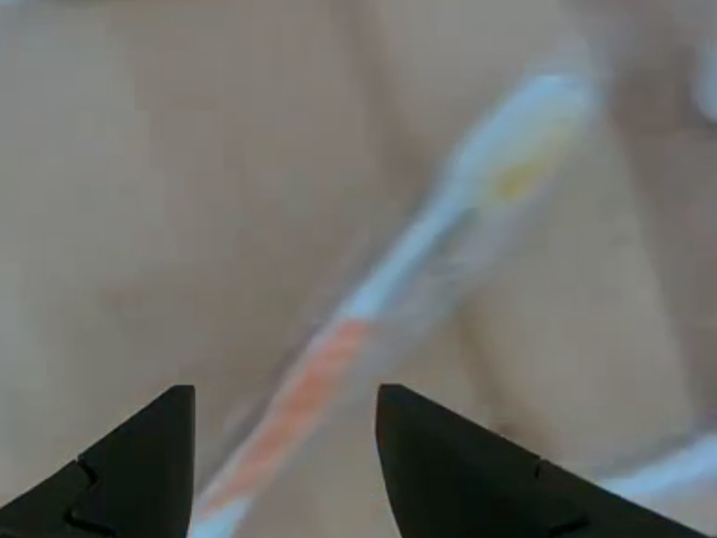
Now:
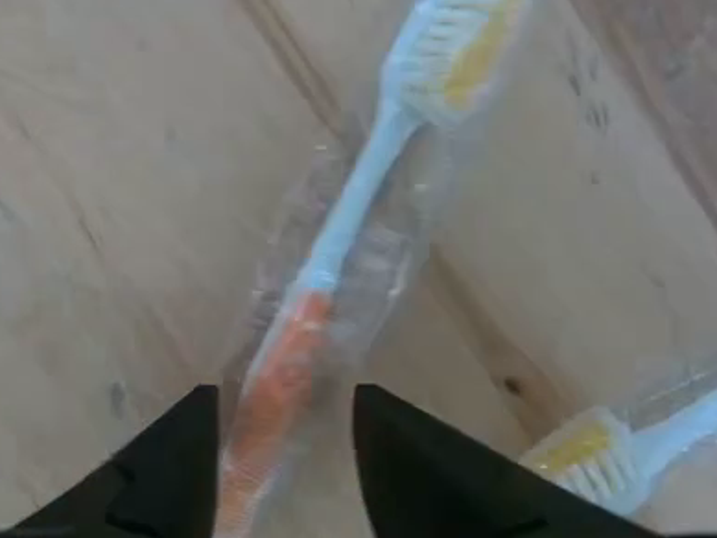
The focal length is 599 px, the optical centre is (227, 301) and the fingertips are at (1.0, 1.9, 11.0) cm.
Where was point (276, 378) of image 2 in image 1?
[308, 382]
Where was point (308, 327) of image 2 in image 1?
[345, 345]
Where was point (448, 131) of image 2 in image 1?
[491, 218]
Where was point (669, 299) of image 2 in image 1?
[636, 389]
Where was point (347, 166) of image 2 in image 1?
[409, 224]
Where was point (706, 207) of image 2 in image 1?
[675, 327]
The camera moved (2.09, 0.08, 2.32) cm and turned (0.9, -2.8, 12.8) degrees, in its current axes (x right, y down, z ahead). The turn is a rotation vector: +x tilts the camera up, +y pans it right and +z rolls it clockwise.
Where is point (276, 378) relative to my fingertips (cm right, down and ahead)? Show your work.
In image 1: (308, 382)
Lens distortion: small
With the camera's turn undone = (308, 382) rotated by (-0.9, 2.8, -12.8) degrees = (355, 369)
Disparity in x = 355 − 276 = 79 px
Pixels from centre = 355 − 227 = 128 px
Depth = (focal length × move right − pixels from centre × move ahead) / disparity = (599 × 2.09 − 128 × 2.32) / 79 = (1251.91 − 296.96) / 79 = 954.95 / 79 = 12.1 cm
Right of the camera = (x − centre x) × depth / focal length = (276 − 227) × 12.1 / 599 = 1.0 cm
Down from the camera = (y − centre y) × depth / focal length = (378 − 301) × 12.1 / 599 = 1.6 cm
From the fingertips = (right, down, depth) − fingertips = (1.0, 1.6, 12.1) − (1.0, 1.9, 11.0) = (0.0, -0.3, 1.1) cm
If I closed now, would that point be between the fingertips? maybe
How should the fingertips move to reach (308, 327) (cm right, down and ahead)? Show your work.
In image 1: (345, 345)
Lens distortion: small
With the camera's turn undone = (345, 345) rotated by (-0.9, 2.8, -12.8) degrees = (384, 324)
Disparity in x = 384 − 308 = 76 px
Pixels from centre = 384 − 227 = 157 px
Depth = (focal length × move right − pixels from centre × move ahead) / disparity = (599 × 2.09 − 157 × 2.32) / 76 = (1251.91 − 364.24) / 76 = 887.67 / 76 = 11.7 cm
Right of the camera = (x − centre x) × depth / focal length = (308 − 227) × 11.7 / 599 = 1.6 cm
Down from the camera = (y − centre y) × depth / focal length = (327 − 301) × 11.7 / 599 = 0.5 cm
From the fingertips = (right, down, depth) − fingertips = (1.6, 0.5, 11.7) − (1.0, 1.9, 11.0) = (0.6, -1.4, 0.7) cm
If I closed now, would that point be between the fingertips? maybe
